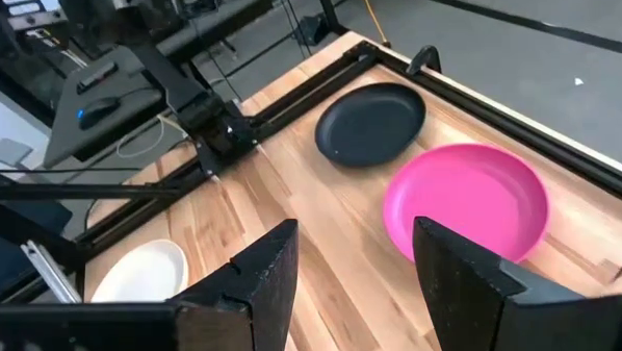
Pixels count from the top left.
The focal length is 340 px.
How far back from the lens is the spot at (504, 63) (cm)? 180.3cm.
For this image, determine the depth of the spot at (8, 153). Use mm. 1436mm.
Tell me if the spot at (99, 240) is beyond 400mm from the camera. Yes.
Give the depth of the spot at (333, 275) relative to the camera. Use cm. 45.5cm.
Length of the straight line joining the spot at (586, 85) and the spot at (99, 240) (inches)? 77.8in.
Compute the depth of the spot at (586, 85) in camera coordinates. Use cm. 150.8cm.
